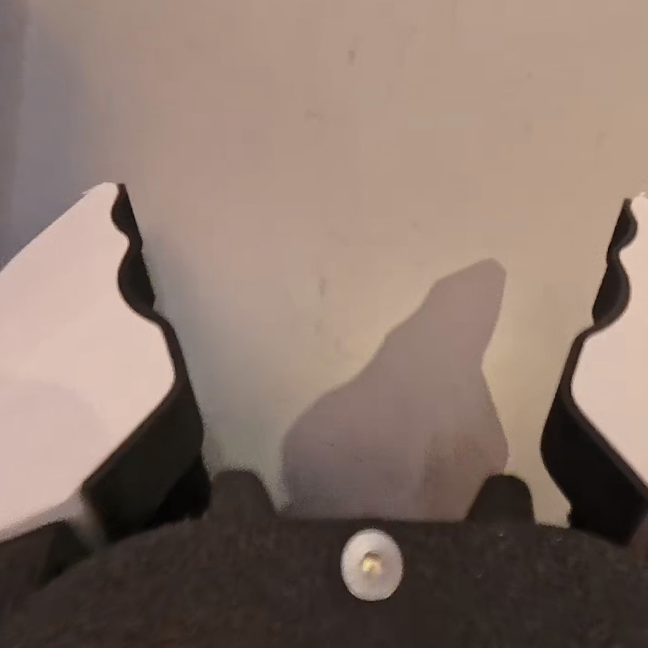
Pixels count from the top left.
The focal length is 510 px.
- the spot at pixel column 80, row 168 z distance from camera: 155 mm
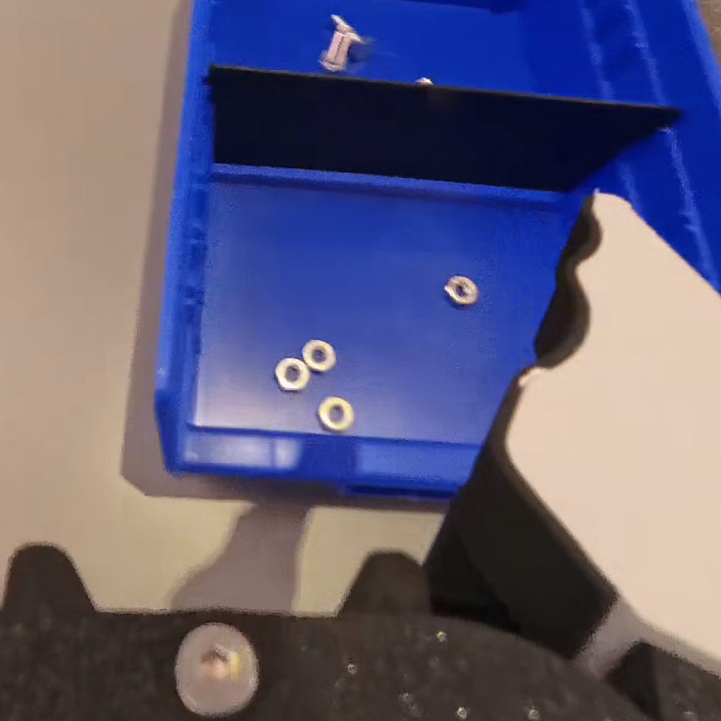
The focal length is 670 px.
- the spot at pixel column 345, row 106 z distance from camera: 279 mm
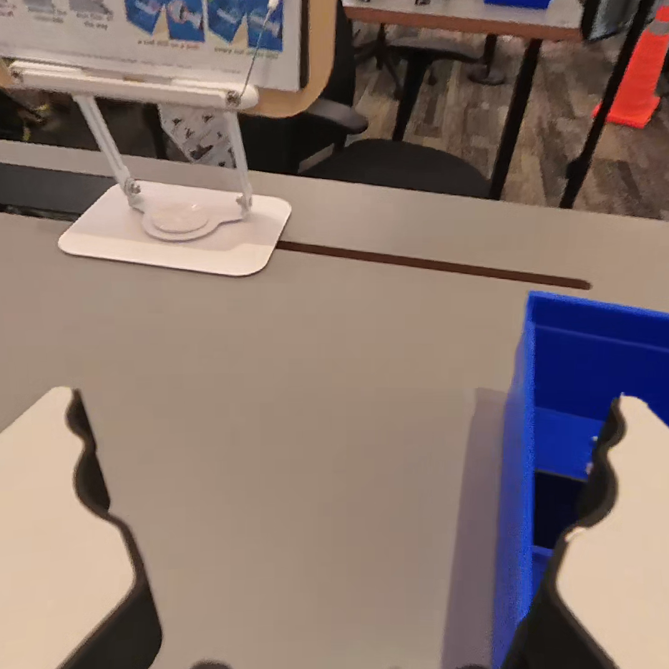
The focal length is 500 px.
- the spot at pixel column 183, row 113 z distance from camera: 1820 mm
